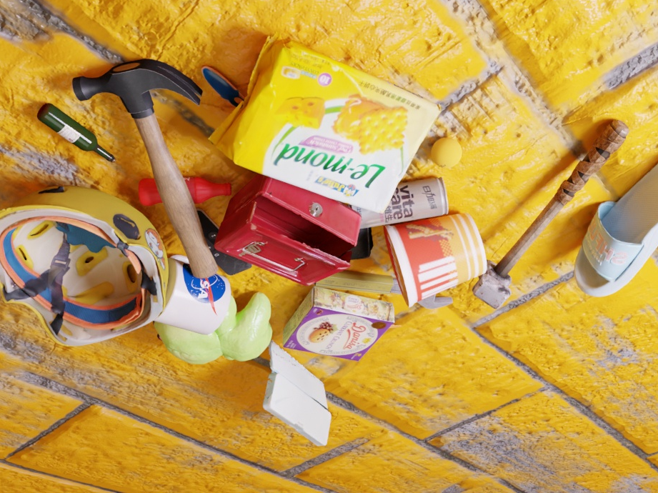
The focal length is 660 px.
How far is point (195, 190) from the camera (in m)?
0.85
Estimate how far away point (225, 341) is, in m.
1.01
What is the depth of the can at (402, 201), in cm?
91.4
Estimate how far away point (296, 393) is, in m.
1.18
